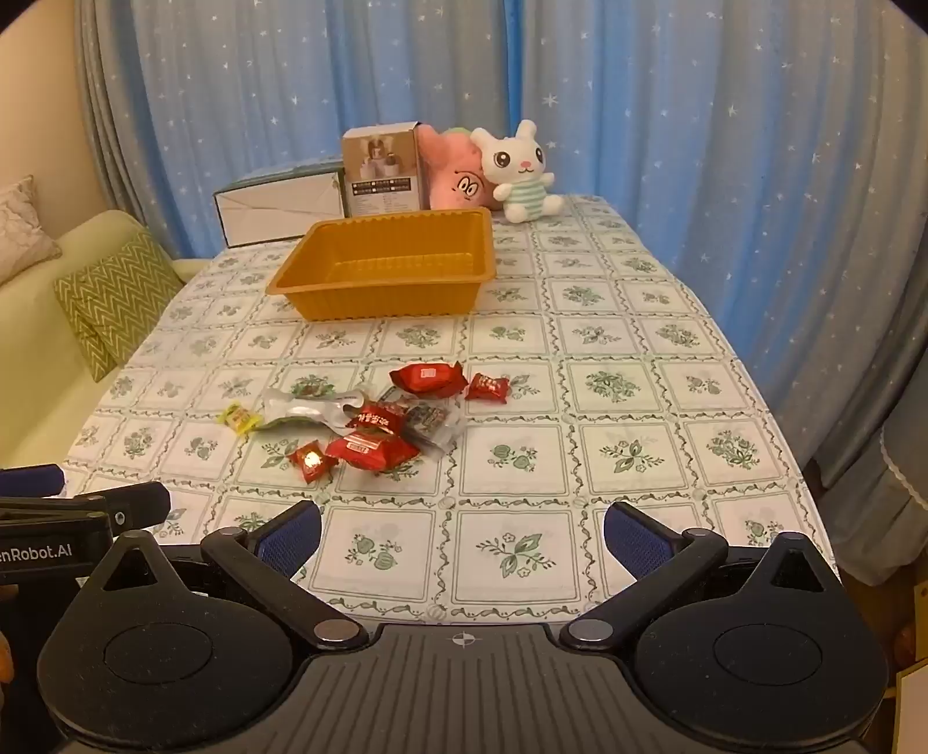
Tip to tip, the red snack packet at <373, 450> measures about 6.5 centimetres.
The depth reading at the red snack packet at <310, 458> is 34.2 centimetres.
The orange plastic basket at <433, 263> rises 6.2 centimetres from the tabletop.
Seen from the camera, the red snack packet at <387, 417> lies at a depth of 35.3 centimetres.
